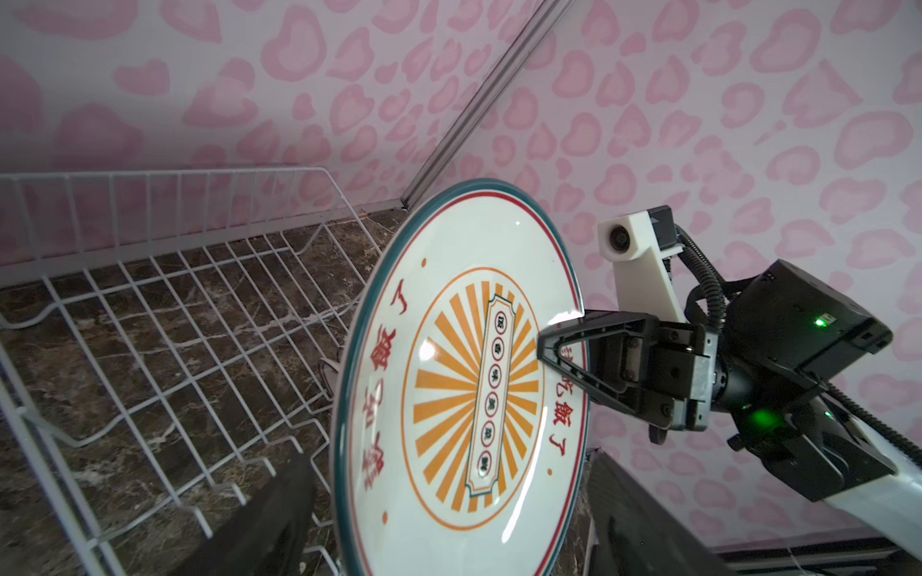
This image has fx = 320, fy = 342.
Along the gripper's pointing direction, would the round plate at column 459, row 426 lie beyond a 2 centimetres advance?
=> Yep
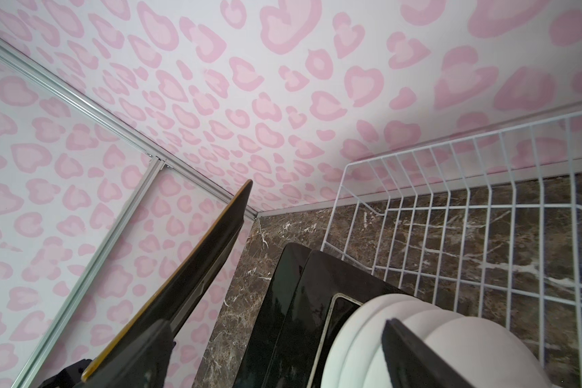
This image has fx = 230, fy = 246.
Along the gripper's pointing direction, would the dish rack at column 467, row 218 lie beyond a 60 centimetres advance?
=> Nope
